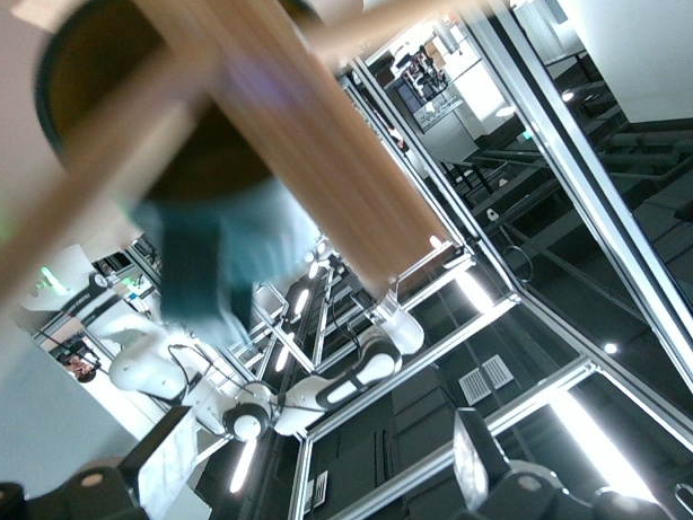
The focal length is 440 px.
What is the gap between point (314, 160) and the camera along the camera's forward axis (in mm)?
96

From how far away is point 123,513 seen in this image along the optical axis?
0.281 feet

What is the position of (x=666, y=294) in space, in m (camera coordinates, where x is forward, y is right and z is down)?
(0.588, 0.441, 0.048)

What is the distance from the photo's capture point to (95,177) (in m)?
0.090

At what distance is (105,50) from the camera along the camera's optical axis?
126 millimetres

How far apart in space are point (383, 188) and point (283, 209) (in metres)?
0.052

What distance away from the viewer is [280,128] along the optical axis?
0.094 metres

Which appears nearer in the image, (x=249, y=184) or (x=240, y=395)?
(x=249, y=184)

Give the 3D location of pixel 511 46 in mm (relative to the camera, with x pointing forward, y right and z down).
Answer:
(510, 194, -250)

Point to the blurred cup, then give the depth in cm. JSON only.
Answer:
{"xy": [217, 264], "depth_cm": 14.8}

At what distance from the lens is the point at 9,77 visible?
43.5 centimetres

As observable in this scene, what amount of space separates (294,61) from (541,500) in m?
0.111

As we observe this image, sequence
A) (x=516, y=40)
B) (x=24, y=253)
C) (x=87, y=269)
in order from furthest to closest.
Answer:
(x=87, y=269) → (x=516, y=40) → (x=24, y=253)

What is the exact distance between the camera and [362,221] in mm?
98

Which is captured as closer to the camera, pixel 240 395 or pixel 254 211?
pixel 254 211

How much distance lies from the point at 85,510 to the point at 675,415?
3.791ft

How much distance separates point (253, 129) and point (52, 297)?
1.227 m

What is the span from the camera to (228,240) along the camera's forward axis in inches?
5.71
